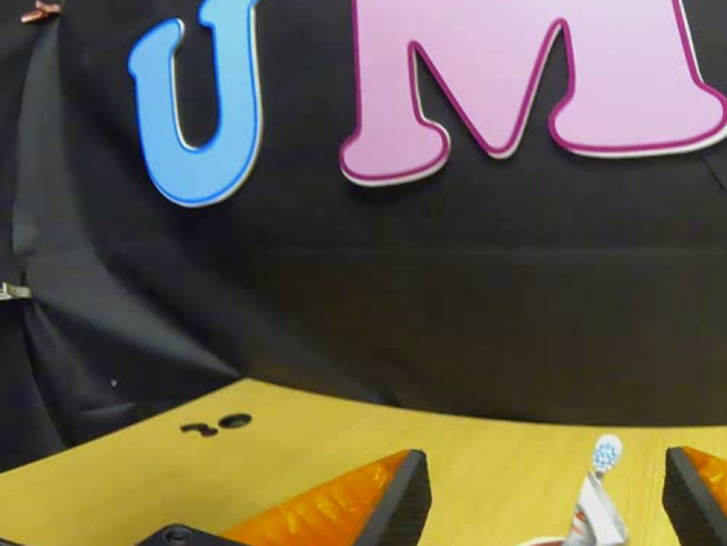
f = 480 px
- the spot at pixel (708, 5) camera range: 23.2 centimetres
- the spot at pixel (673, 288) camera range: 32.5 centimetres
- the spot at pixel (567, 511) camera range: 30.8 centimetres
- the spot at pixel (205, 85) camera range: 54.5 centimetres
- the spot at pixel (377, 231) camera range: 47.3 centimetres
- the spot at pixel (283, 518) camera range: 10.7 centimetres
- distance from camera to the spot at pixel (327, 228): 50.9 centimetres
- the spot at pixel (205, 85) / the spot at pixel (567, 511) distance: 64.6 centimetres
